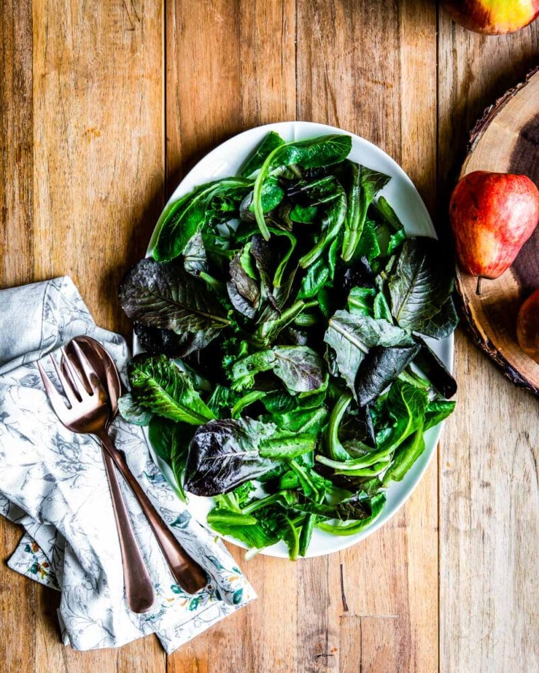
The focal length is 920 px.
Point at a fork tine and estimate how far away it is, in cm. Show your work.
Pixel: (52, 394)
Endpoints: (37, 361), (63, 421)
Apparent size = sqrt((63 - 37)^2 + (421 - 361)^2) = 65 px
Actual size ≈ 5.3 cm
Distance from the camera = focal length * actual size / apparent size = 920 * 5.3 / 65 = 75.0 cm
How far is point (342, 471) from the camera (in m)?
0.71
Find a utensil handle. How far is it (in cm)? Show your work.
Pixel: (160, 528)
Endpoints: (101, 433), (197, 590)
Apparent size = sqrt((197 - 101)^2 + (590 - 433)^2) = 184 px
Actual size ≈ 15.0 cm
Distance from the camera = focal length * actual size / apparent size = 920 * 15.0 / 184 = 75.0 cm
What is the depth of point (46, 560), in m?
0.76
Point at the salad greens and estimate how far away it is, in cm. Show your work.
Pixel: (288, 343)
Endpoints: (292, 555), (295, 141)
Apparent size = sqrt((295 - 292)^2 + (555 - 141)^2) = 414 px
Actual size ≈ 32.0 cm
Distance from the camera = focal length * actual size / apparent size = 920 * 32.0 / 414 = 71.1 cm
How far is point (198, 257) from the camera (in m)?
0.71
